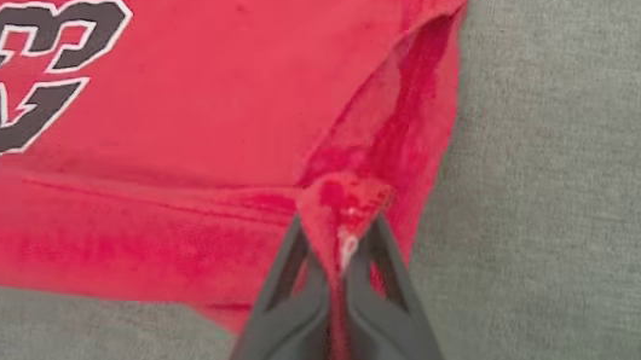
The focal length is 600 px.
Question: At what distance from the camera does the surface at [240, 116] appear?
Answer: 21.6 centimeters.

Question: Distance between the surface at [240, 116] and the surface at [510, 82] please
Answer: 9.7 centimeters.

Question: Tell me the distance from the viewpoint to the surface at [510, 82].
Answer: 20.9 centimeters.

